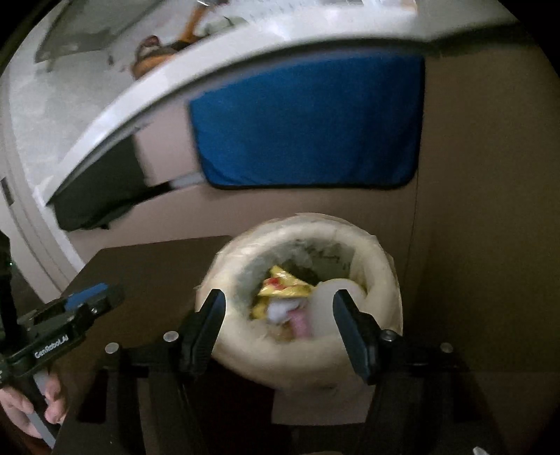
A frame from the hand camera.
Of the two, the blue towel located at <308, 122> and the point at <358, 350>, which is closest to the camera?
The point at <358, 350>

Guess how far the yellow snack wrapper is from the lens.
28.7 centimeters

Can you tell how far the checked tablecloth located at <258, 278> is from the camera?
Checked tablecloth not found

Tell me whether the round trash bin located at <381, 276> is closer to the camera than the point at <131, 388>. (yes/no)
No

